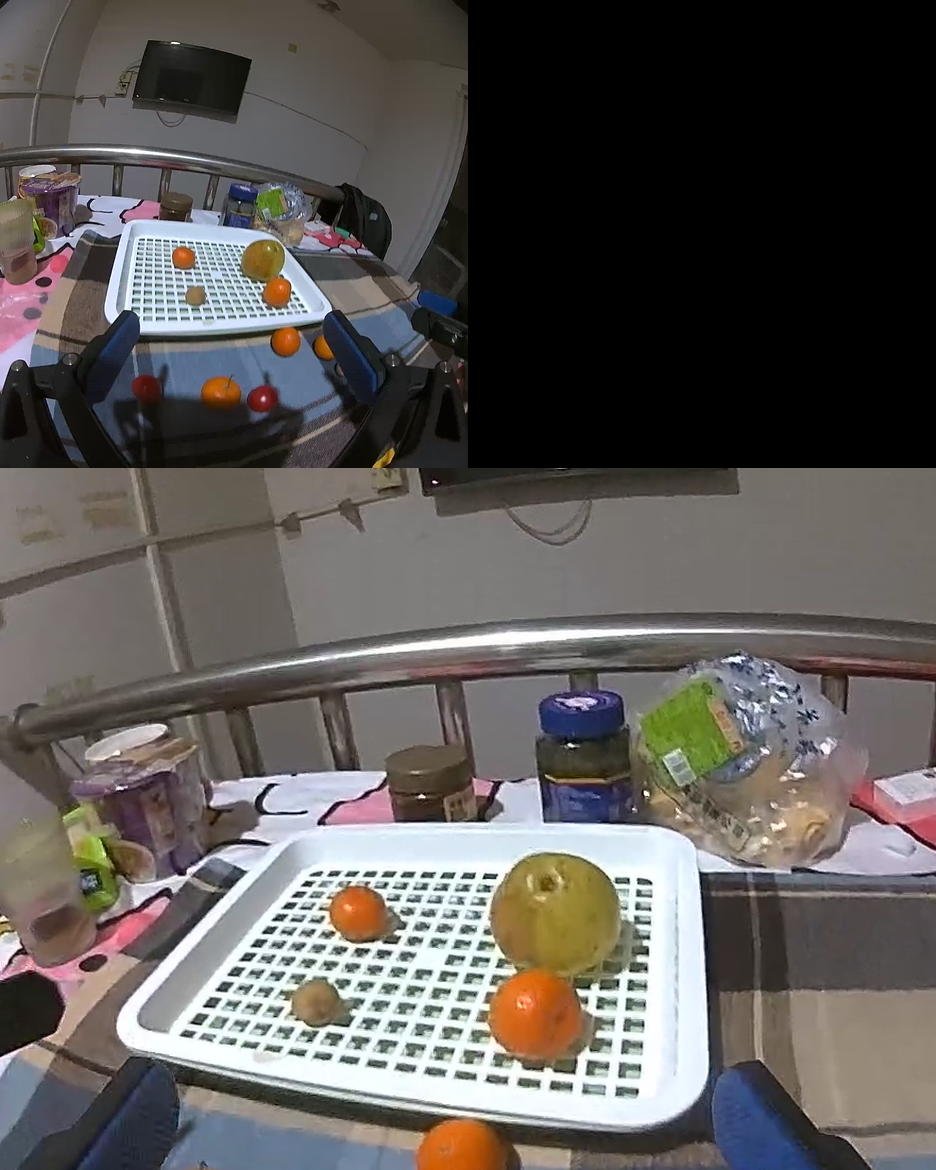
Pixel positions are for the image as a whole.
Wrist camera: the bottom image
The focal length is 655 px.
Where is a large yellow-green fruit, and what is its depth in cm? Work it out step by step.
Pixel: (557, 912)
Edge pixels: (492, 901), (622, 928)
Apparent size = √((622 - 492)² + (928 - 901)²) = 133 px
Physical size ≈ 7.1 cm
Distance from the camera = focal length × physical size / apparent size = 655 × 7.1 / 133 = 35.0 cm
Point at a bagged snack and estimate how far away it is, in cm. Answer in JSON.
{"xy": [743, 774], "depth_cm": 42.9}
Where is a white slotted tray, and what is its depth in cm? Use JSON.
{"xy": [679, 976], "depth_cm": 31.3}
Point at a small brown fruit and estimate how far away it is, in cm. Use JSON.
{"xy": [317, 1002], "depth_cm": 34.8}
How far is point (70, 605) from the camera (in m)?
1.069
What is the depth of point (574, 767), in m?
0.454
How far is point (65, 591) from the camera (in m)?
1.047
